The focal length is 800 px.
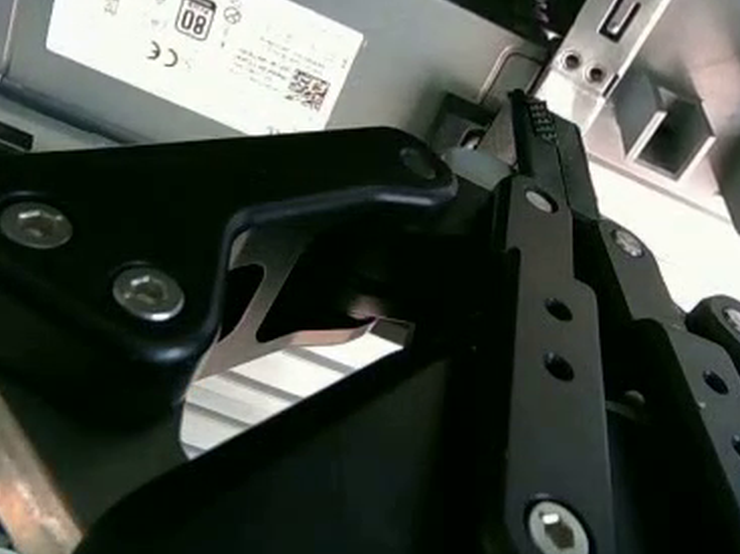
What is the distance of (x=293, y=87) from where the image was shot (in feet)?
0.719

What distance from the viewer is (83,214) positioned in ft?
0.283

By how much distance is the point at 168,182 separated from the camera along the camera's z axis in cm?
9.5

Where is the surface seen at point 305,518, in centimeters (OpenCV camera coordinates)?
(-0.5, 2.0, 6.9)

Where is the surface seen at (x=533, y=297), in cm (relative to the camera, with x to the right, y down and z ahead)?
(2.0, 0.2, 9.6)

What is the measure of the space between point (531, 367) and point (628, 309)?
0.099 feet

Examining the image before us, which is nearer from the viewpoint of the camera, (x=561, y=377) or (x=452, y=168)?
(x=561, y=377)

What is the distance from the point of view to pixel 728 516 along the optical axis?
0.074 m

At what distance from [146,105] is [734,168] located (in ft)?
0.927

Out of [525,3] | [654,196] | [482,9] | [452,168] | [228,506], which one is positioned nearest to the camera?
[228,506]

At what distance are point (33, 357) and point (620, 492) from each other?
0.059m

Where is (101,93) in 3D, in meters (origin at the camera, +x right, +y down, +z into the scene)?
(-0.074, -0.052, 0.229)

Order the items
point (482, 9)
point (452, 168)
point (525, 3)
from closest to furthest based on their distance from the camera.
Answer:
point (452, 168) < point (482, 9) < point (525, 3)

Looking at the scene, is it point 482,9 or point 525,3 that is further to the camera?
point 525,3

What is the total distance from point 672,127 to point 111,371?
1.084 ft

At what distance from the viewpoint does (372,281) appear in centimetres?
11.9

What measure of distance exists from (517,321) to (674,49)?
0.302 m

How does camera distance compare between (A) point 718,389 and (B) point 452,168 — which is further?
(B) point 452,168

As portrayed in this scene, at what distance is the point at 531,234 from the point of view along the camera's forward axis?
11.2 cm

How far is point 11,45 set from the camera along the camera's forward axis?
22.4 cm

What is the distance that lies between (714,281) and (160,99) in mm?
321

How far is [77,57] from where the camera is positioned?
0.223 metres

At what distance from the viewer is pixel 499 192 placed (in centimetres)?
12.6
